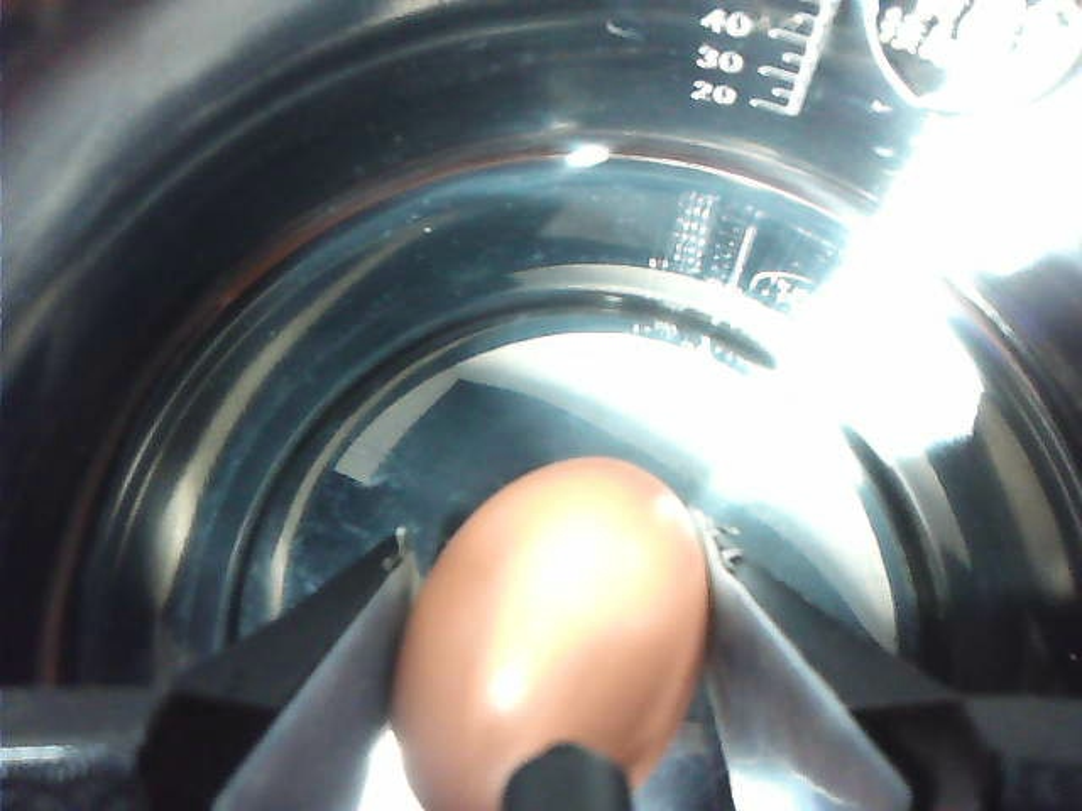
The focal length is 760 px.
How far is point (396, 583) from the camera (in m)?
0.115
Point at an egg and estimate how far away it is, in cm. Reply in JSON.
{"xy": [555, 634], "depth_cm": 9.5}
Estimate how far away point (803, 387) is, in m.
0.158
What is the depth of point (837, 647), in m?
0.092
